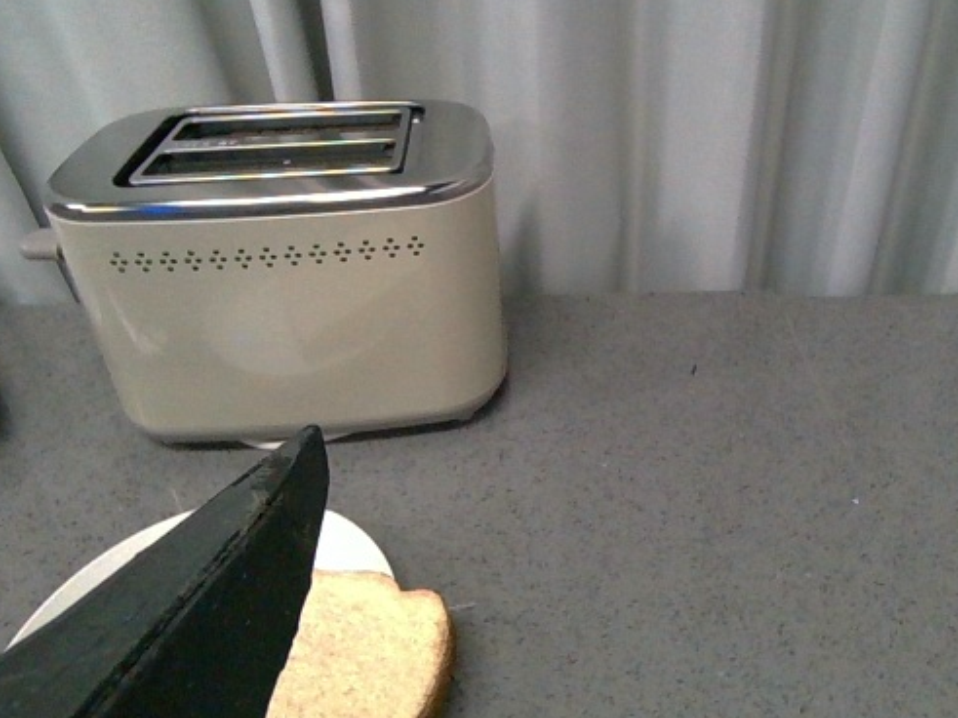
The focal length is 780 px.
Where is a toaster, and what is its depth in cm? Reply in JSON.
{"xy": [281, 268], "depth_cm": 43.2}
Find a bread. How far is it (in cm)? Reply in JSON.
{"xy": [367, 664], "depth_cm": 34.3}
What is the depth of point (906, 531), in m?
0.44
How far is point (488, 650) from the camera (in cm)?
38.3
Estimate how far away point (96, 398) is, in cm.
55.3
